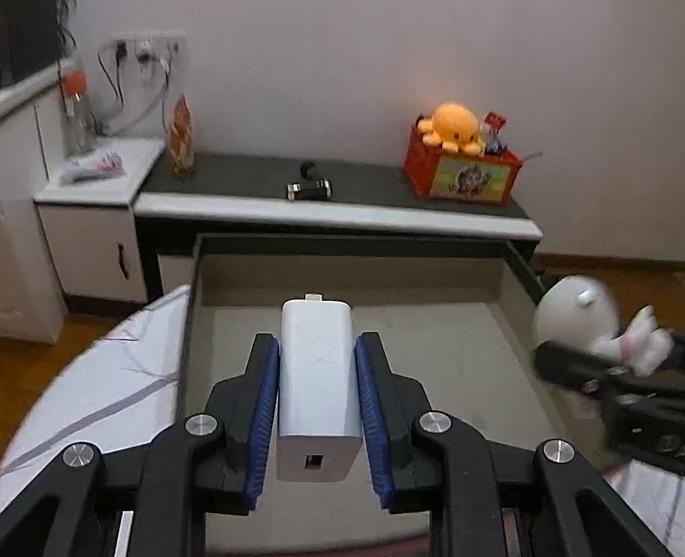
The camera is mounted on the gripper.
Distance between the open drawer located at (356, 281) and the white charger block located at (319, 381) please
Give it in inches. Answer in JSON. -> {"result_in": 9.9}
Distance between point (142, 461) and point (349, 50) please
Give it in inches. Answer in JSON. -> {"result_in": 49.6}
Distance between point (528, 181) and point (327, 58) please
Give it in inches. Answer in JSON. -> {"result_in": 36.1}
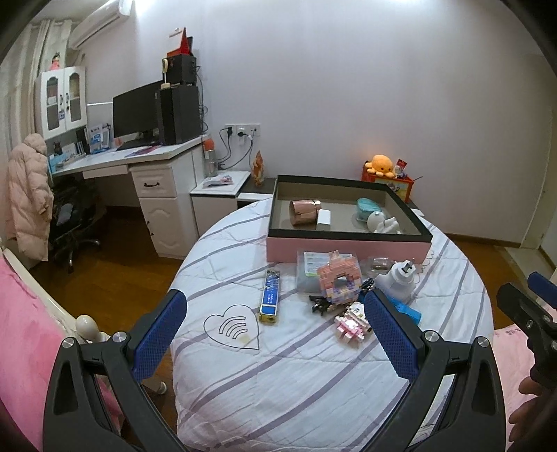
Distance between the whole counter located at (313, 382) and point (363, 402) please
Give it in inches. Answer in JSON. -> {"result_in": 2.3}
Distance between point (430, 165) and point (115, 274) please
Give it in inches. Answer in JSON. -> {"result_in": 97.9}
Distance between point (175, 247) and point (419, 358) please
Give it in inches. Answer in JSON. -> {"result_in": 56.9}
